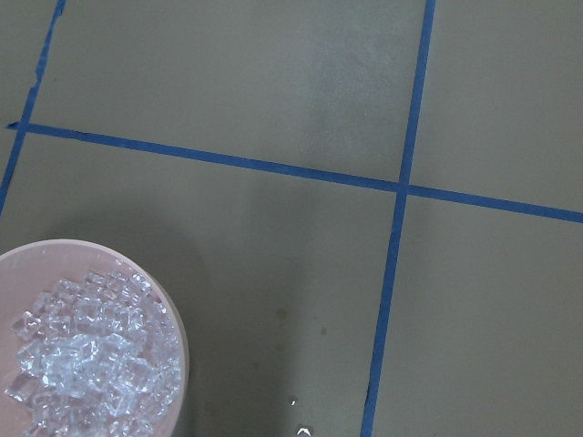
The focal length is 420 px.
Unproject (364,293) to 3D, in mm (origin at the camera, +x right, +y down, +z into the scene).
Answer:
(69, 73, 400)

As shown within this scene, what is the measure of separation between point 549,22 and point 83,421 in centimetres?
59.2

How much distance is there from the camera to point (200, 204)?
423 mm

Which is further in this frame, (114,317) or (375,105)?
(375,105)

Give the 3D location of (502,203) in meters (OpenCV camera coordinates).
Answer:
(0.204, -0.013, 0.409)

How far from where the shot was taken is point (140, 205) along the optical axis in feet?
1.40

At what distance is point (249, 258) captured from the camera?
41.1 centimetres

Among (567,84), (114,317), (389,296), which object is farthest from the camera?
(567,84)

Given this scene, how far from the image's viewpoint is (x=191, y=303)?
15.99 inches

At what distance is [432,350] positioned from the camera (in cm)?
38.9

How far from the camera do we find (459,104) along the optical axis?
0.43 meters

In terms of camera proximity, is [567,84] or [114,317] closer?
[114,317]

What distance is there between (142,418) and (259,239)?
0.606ft

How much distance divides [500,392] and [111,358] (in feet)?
1.13

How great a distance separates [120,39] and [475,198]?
1.339 feet

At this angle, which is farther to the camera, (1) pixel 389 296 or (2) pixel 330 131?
(2) pixel 330 131

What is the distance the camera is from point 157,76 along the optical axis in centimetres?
44.9

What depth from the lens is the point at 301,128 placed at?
1.415ft

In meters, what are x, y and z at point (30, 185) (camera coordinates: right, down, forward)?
(-0.272, -0.033, 0.436)

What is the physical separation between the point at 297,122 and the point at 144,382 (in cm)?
28.2

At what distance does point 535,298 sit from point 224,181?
317 millimetres

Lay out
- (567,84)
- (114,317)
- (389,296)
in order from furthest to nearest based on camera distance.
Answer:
(567,84)
(389,296)
(114,317)

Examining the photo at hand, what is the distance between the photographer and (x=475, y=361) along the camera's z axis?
385 mm
